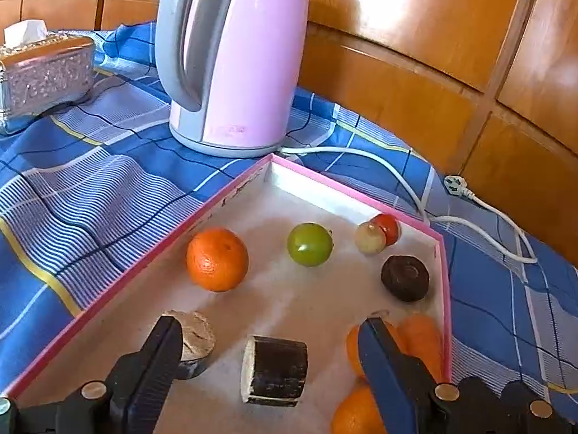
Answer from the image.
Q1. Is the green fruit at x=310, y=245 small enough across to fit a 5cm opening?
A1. Yes.

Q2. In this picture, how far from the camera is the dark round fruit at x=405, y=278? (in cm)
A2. Its depth is about 24.7cm.

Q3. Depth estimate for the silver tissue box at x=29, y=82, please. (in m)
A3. That's 0.312m.

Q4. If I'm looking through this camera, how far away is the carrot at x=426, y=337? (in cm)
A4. Roughly 18.7cm.

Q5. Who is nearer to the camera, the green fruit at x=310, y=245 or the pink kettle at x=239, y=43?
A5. The green fruit, it seems.

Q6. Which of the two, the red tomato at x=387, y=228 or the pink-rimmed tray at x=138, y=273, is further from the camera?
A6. My answer is the red tomato.

